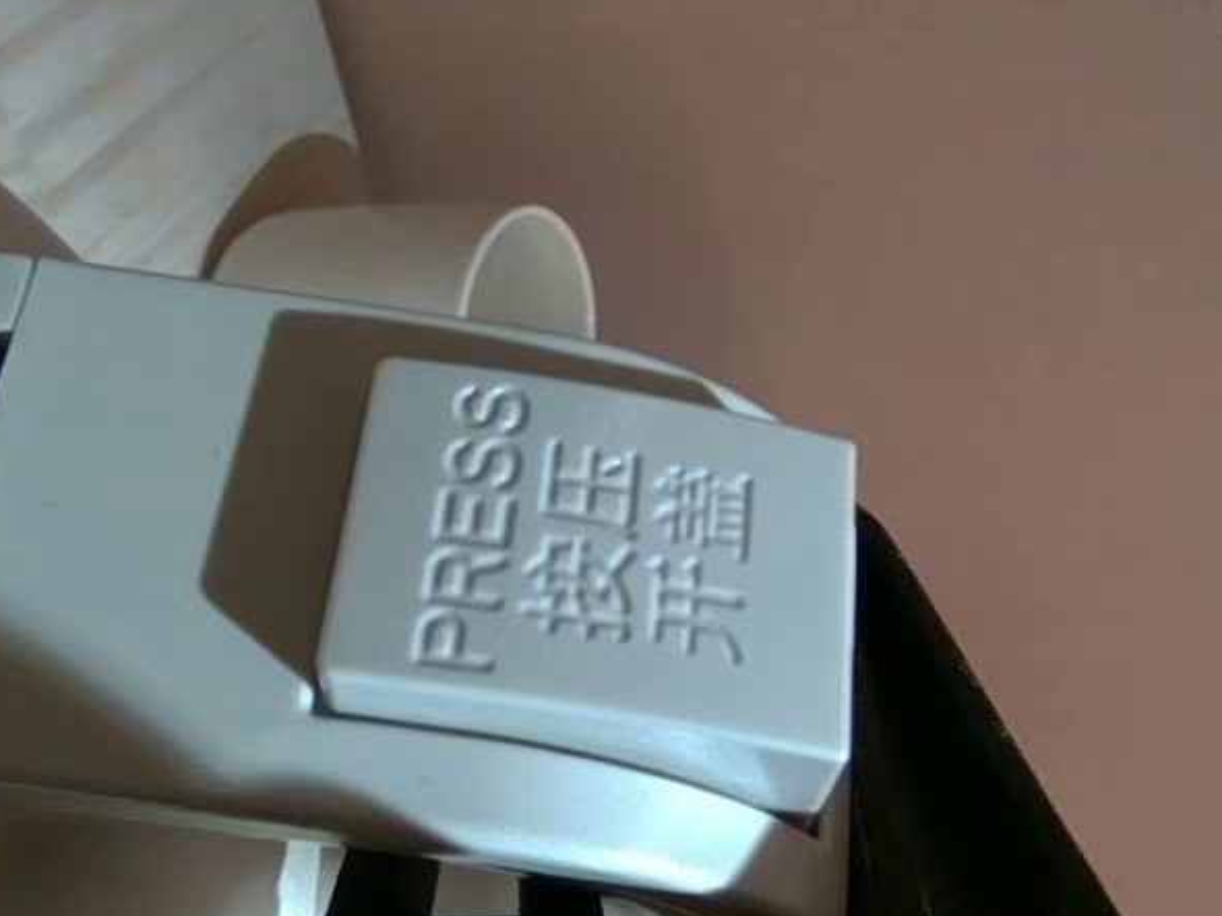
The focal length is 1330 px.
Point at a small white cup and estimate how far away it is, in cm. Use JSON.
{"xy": [429, 257], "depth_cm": 36.0}
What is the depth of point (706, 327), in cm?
44.8
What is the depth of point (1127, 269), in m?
0.368
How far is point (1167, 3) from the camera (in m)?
0.321
